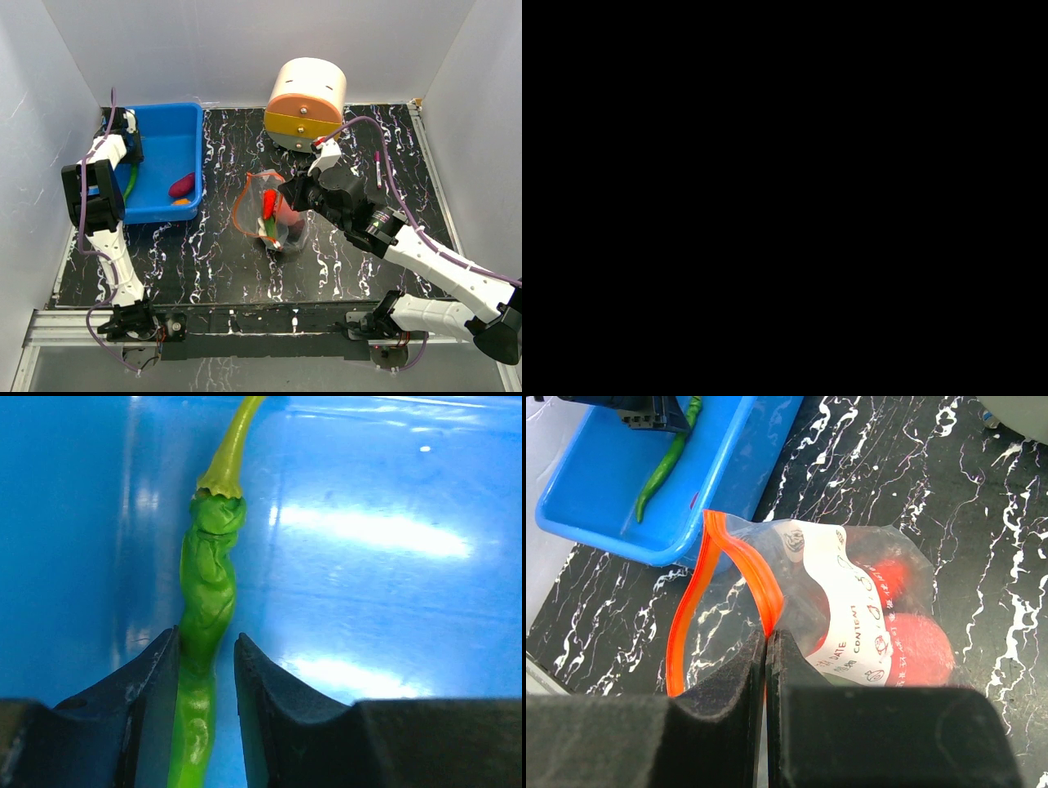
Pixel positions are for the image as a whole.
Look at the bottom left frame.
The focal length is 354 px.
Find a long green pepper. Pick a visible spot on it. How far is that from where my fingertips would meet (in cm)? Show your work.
Where the fingertips would meet: pixel (205, 639), depth ≈ 14.9 cm
Long green pepper: pixel (207, 584), depth ≈ 13.4 cm
Ahead = object depth − fingertip depth = 13.4 − 14.9 = -1.5 cm
Right of the fingertips ≈ 0.1 cm
Down from the fingertips ≈ -2.3 cm
Straight-line distance = √(ahead² + right² + down²) = √((-1.5)² + 0.1² + (-2.3)²) = 2.7 cm
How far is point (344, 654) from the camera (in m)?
0.161
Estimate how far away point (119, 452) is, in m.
0.139
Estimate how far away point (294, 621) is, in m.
0.159
